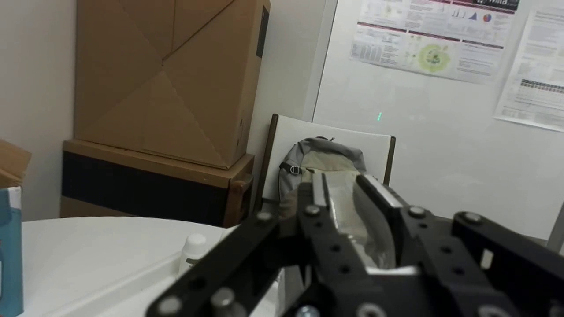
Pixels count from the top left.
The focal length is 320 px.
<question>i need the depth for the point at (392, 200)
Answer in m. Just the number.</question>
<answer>0.140</answer>
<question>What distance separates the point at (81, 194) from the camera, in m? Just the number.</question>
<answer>0.978</answer>
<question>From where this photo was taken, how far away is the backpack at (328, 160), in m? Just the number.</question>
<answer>1.036</answer>
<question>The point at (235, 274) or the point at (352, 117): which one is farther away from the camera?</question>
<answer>point at (352, 117)</answer>
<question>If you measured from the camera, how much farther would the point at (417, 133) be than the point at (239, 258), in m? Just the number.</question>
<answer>1.643</answer>
